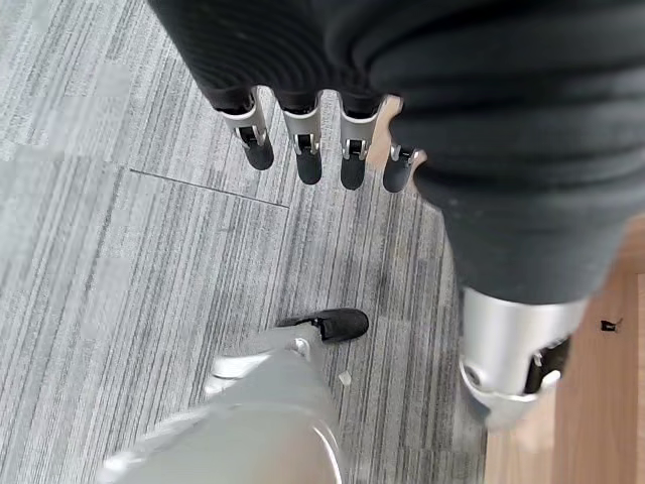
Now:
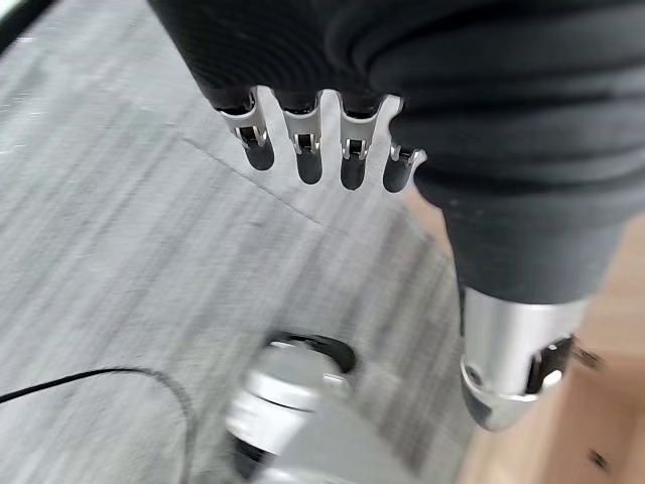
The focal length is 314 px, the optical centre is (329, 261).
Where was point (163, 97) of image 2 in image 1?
[93, 137]
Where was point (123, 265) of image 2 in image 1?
[120, 311]
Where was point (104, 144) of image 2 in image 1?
[55, 204]
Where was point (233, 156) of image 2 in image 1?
[183, 172]
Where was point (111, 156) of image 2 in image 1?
[66, 213]
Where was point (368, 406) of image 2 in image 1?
[391, 357]
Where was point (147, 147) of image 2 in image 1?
[97, 192]
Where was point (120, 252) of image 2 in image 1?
[112, 300]
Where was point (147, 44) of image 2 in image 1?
[57, 91]
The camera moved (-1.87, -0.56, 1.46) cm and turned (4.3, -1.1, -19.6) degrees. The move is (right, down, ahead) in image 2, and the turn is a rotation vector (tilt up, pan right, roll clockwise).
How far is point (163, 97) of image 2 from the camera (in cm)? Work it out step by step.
Same point in image 1: (93, 137)
Lens distortion: small
Corrected for the turn = (93, 137) rotated by (-4.3, 1.1, 19.6) degrees = (159, 98)
Disparity in x = 159 - 163 = -4 px, too small to triangulate
Depth by eye ≈ 63.4 cm
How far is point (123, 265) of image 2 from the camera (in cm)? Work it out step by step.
Same point in image 1: (120, 311)
Lens distortion: small
Corrected for the turn = (120, 311) rotated by (-4.3, 1.1, 19.6) degrees = (119, 262)
Disparity in x = 119 - 123 = -4 px, too small to triangulate
Depth by eye ≈ 57.6 cm
